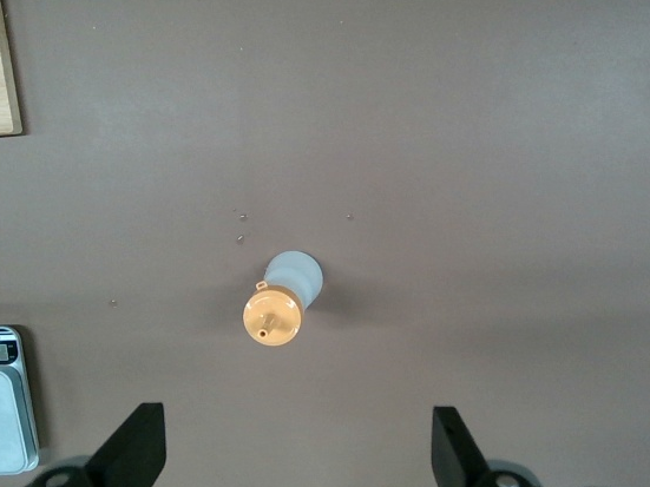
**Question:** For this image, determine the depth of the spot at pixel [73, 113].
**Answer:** The spot at pixel [73, 113] sits about 55.7 cm away.

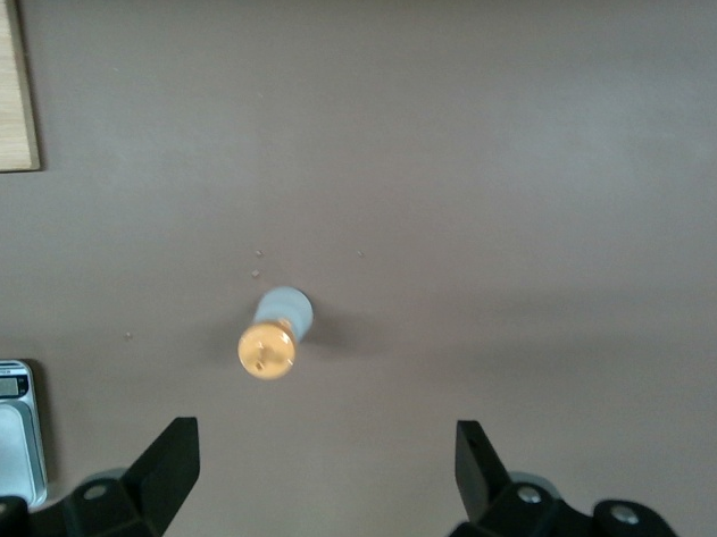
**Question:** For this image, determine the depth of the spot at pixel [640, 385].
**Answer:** The spot at pixel [640, 385] sits about 59.7 cm away.

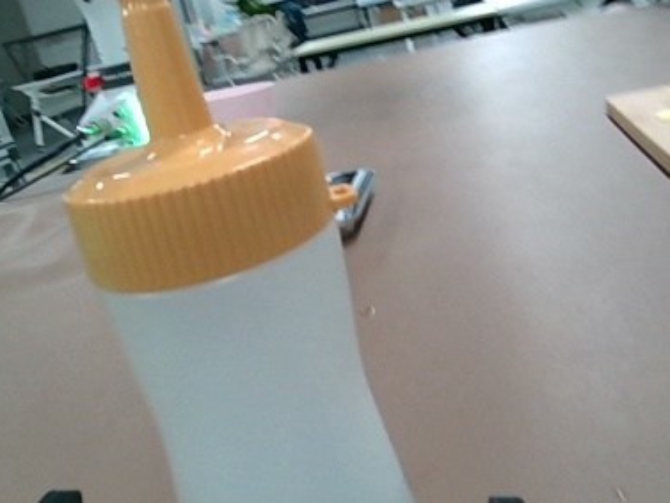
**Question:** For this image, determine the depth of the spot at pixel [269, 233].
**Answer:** The spot at pixel [269, 233] sits about 12.3 cm away.

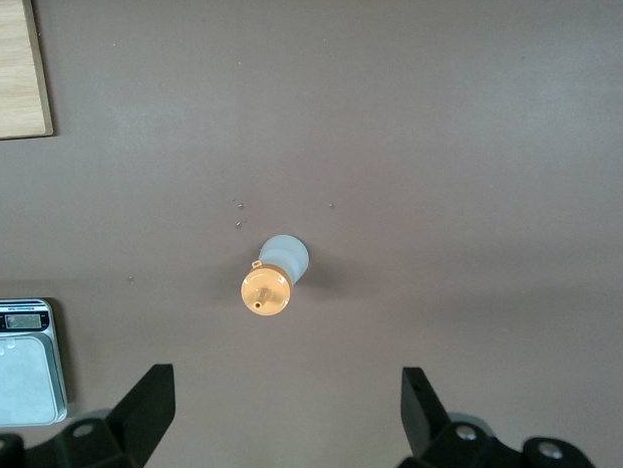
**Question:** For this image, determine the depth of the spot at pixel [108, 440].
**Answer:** The spot at pixel [108, 440] sits about 10.6 cm away.

